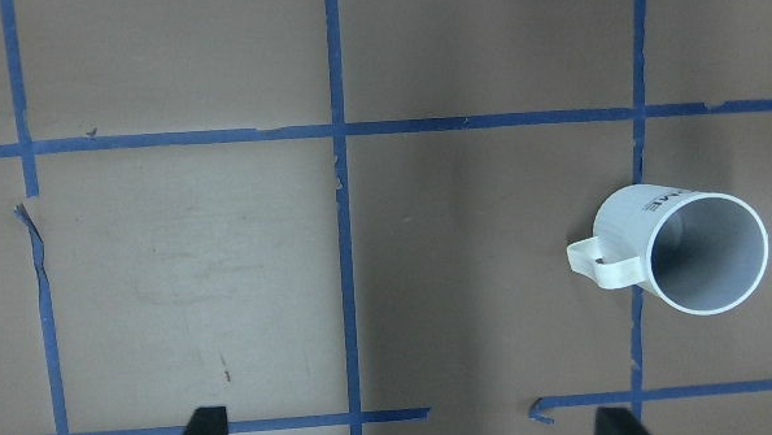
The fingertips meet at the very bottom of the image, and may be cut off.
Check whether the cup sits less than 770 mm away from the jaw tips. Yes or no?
yes
